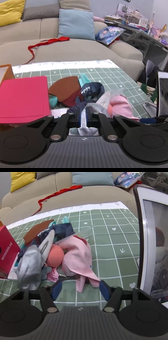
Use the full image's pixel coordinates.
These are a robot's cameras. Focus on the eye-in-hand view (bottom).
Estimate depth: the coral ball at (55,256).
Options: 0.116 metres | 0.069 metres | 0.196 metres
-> 0.196 metres
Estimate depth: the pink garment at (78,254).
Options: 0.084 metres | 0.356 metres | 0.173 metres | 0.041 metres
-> 0.173 metres
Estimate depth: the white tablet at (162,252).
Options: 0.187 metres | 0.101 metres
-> 0.101 metres
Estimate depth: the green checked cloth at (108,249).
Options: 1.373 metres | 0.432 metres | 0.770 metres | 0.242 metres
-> 0.242 metres
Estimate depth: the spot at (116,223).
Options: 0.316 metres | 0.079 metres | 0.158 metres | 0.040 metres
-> 0.316 metres
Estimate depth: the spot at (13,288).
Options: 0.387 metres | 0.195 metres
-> 0.195 metres
